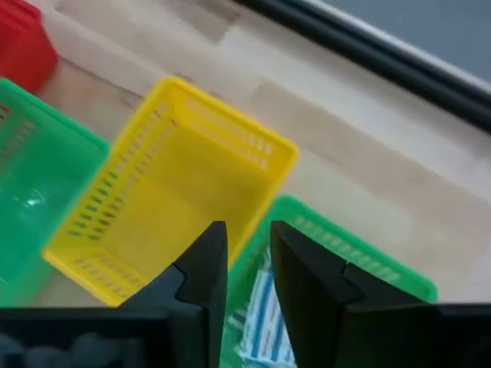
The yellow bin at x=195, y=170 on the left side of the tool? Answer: Yes
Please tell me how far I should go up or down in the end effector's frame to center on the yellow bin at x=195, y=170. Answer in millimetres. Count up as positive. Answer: -32
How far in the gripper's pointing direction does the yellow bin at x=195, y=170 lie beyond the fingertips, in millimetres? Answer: 173
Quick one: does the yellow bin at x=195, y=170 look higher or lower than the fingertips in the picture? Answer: Higher
